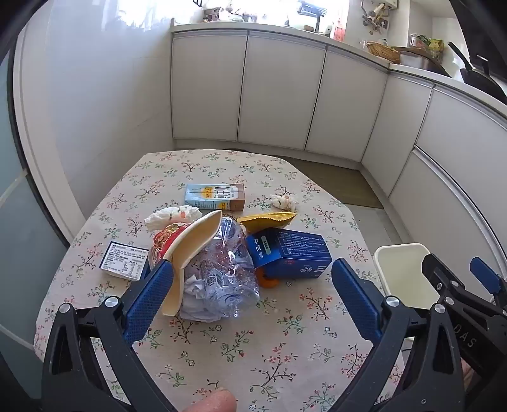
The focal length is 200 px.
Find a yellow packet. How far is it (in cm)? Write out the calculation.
Pixel: (254, 223)
Edge pixels: (243, 225), (292, 218)
Apparent size = √((292 - 243)² + (225 - 218)²) = 49 px
Physical size ≈ 6.8 cm
Depth = focal length · physical size / apparent size = 200 · 6.8 / 49 = 27.8 cm
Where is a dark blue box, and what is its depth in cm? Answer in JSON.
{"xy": [285, 254], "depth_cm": 24.7}
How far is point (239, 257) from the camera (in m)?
0.24
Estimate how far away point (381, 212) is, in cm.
88.9
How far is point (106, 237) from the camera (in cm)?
29.5
